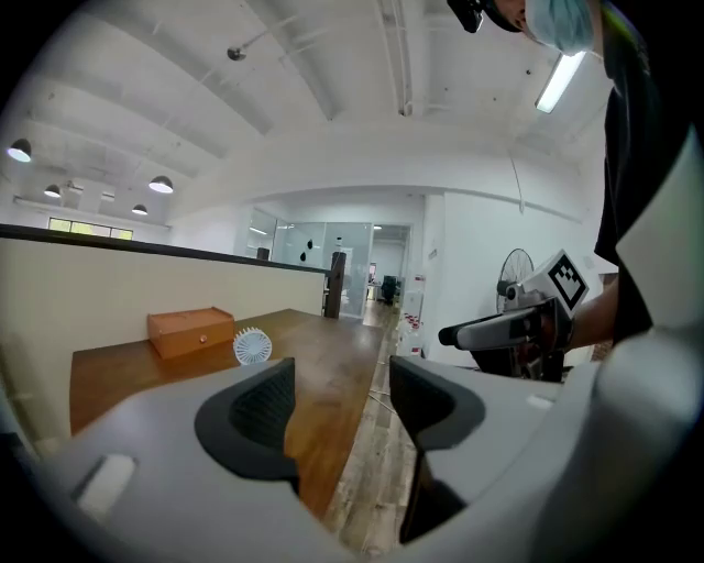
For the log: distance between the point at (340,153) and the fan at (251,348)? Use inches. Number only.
108.1
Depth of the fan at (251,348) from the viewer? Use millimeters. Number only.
274
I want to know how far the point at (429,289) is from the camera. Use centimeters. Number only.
228.4
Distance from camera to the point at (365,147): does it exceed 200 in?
no
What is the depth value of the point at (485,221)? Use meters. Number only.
1.571
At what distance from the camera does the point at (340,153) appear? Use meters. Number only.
2.137
